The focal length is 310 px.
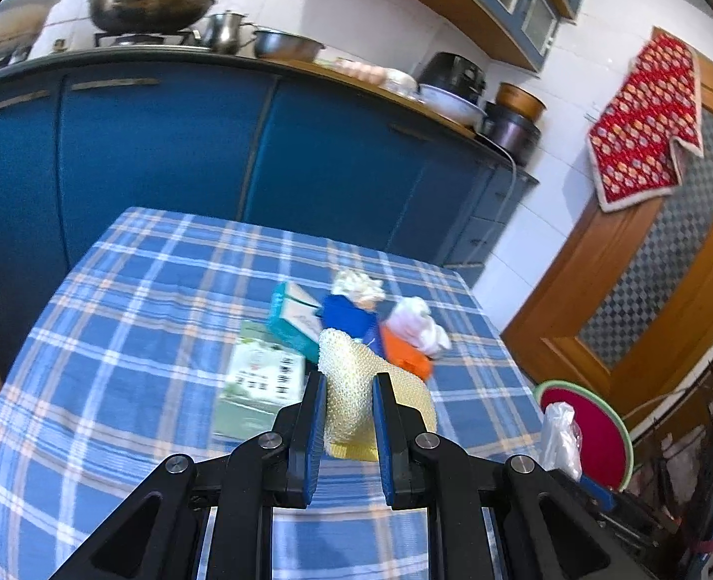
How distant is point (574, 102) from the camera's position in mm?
967

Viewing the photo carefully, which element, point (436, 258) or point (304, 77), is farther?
point (436, 258)

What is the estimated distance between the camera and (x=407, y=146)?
720 millimetres

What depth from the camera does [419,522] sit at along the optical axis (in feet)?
0.582

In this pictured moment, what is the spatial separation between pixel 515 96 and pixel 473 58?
0.432 meters

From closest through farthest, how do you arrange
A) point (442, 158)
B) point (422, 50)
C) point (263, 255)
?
point (263, 255) → point (442, 158) → point (422, 50)

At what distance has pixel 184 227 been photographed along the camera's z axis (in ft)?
1.219

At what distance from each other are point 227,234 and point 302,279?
12.9cm

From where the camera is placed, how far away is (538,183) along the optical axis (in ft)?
3.971

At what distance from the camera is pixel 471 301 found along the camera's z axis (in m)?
0.481

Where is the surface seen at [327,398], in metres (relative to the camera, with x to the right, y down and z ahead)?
(-0.012, 0.044, 0.120)

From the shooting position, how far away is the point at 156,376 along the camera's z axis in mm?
201

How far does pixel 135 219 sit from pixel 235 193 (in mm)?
242

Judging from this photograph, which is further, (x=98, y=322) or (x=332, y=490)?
(x=98, y=322)

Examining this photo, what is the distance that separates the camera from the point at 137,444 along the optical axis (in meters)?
0.153

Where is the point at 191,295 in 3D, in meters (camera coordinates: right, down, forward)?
(-0.169, 0.004, 0.284)

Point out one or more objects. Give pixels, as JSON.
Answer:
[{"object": "wooden door", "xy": [659, 259]}, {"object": "pale yellow foam net sleeve", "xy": [359, 385]}, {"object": "cluttered rack", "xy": [699, 485]}]

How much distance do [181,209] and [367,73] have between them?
0.515 meters
